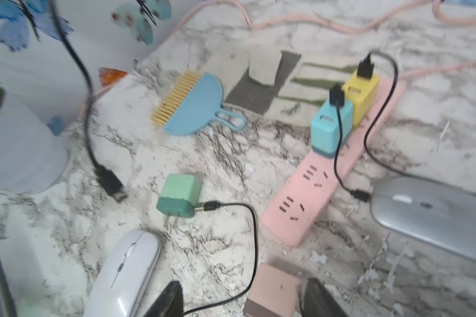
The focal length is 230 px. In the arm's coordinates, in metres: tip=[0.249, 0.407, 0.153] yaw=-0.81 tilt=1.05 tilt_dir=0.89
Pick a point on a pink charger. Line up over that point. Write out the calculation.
Pink charger: at (272, 297)
Spot straight below the gripper: (268, 308)
Error right in the picture ≈ 0.003 m
Error up in the picture ≈ 0.008 m
Picture right, in the arm's axes = (cos(yaw), sin(yaw)) = (cos(-0.81), sin(-0.81)) = (0.689, -0.724)
Picture up, in the arm's axes = (-sin(yaw), cos(yaw)) = (0.724, 0.689)
Move = error right × picture right + error up × picture up = 0.003 × (0.689, -0.724) + 0.008 × (0.724, 0.689) = (0.008, 0.003) m
New position = tip + move = (0.249, 0.407) + (0.008, 0.003) = (0.257, 0.410) m
Distance to move = √(0.008² + 0.003²) = 0.009 m
Lined up before the move (within 0.02 m)? 0.009 < 0.02, so yes
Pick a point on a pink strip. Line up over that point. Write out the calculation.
Pink strip: at (307, 203)
Spot straight below the gripper: (268, 308)
Error right in the picture ≈ 0.045 m
Error up in the picture ≈ 0.086 m
Picture right, in the arm's axes = (cos(yaw), sin(yaw)) = (cos(-0.81), sin(-0.81)) = (0.689, -0.724)
Picture up, in the arm's axes = (-sin(yaw), cos(yaw)) = (0.724, 0.689)
Move = error right × picture right + error up × picture up = 0.045 × (0.689, -0.724) + 0.086 × (0.724, 0.689) = (0.093, 0.027) m
New position = tip + move = (0.249, 0.407) + (0.093, 0.027) = (0.342, 0.434) m
Distance to move = √(0.093² + 0.027²) = 0.097 m
Lined up before the move (within 0.02 m)? 0.097 ≥ 0.02, so no
